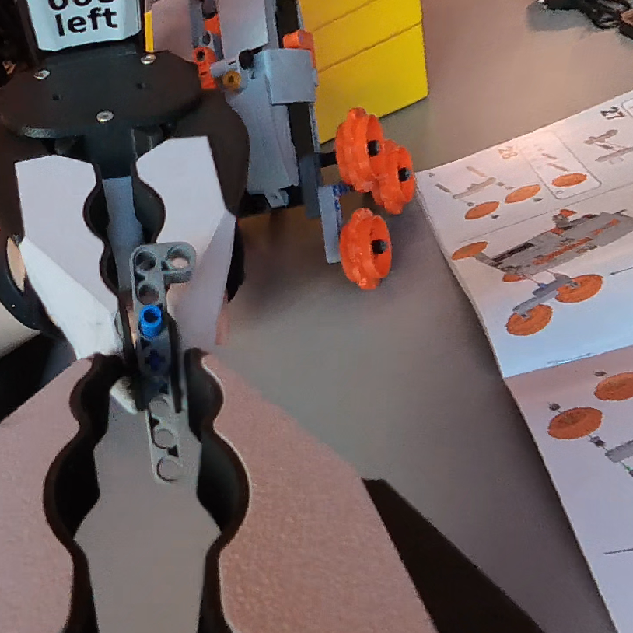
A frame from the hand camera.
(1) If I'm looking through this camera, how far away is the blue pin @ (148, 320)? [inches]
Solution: 5.6 inches from the camera.
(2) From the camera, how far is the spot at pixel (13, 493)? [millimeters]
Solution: Estimated at 82 millimeters.
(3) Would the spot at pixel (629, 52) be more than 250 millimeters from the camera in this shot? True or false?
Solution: true
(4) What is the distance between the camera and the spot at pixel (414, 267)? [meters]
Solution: About 0.350 meters from the camera.
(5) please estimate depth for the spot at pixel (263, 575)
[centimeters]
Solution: About 7.6 centimeters from the camera.
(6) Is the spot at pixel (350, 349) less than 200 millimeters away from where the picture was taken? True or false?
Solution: false
